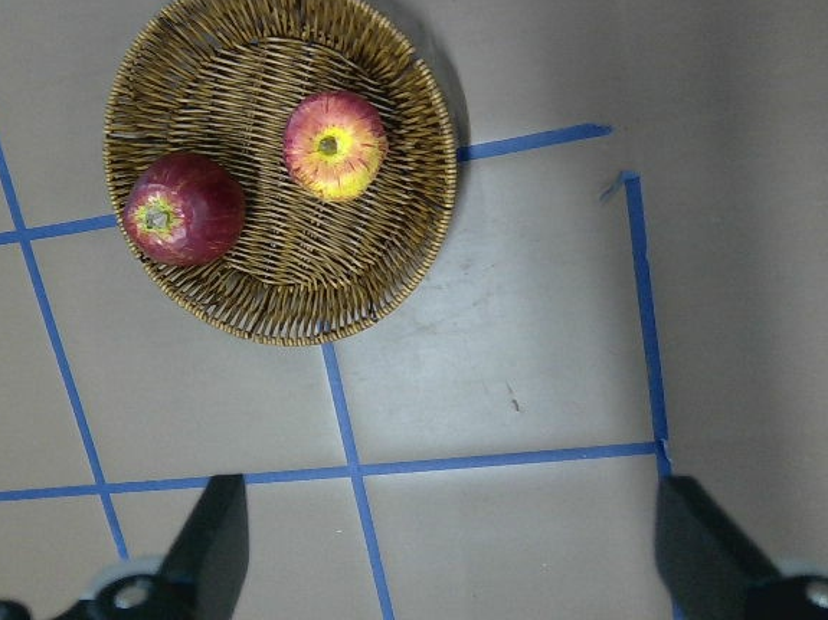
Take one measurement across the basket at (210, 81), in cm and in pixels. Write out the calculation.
Real size ≈ 25.2 cm
Edge pixels: (104, 159), (455, 159)
Size in the image = 455 - 104 = 351 px
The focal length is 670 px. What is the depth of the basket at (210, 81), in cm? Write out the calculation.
Depth = focal length × real size / size in the image = 670 × 25.2 / 351 = 48.1 cm
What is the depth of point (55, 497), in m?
0.605
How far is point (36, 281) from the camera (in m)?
0.552
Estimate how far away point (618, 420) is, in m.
0.491
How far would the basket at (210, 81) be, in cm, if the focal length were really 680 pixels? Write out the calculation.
Depth = focal length × real size / size in the image = 680 × 25.2 / 351 = 48.8 cm
